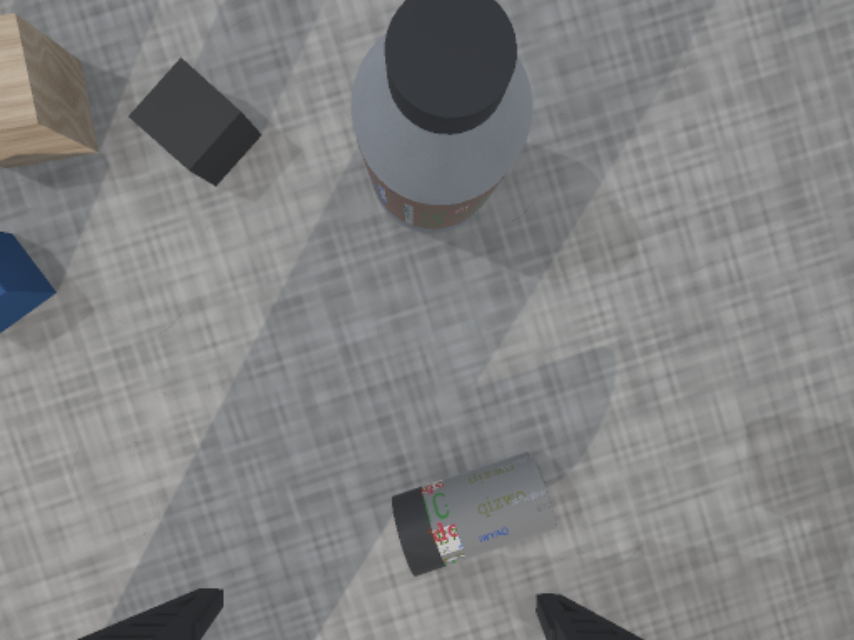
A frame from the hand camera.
> how much to nudge the hand left or right for the battery near x=472, y=514
Answer in cm.
Right: 3.0 cm.
> Relative to my gripper, is the block near x=40, y=99 on the left or the right?
Left.
> Give the fingertip-relative position of the cube near x=195, y=124, gripper frame. Answer in cm.
Left: 7.5 cm; up: 14.6 cm; forward: 7.0 cm.
> If I want the fingers aimed exactly at the point at x=85, y=267, how do I shift them without going forward? Answer in cm.
Left: 13.5 cm; up: 9.4 cm.
> Relative to the hand, does the bottle near x=441, y=110 fall on the left or right?
Right.
> Is the point at x=699, y=120 on the left or right of the gripper as seen in the photo?
Right.
> Please tell me if, in the camera image, the end effector must shift up or down to be aimed at the block near x=40, y=99.
Up.
> Which way should the end effector shift to line up with the point at x=367, y=369, left or right?
Left.
